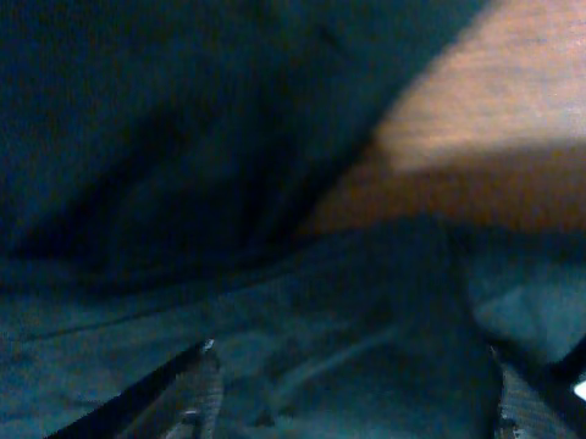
1. quick check: the garment at pixel (171, 116) left or right of the tool tip
A) right
B) left
B
2. how far is the garment at pixel (171, 116) in front of gripper along the direction its pointing
A) 95 millimetres
B) 144 millimetres
C) 41 millimetres
D) 62 millimetres
D
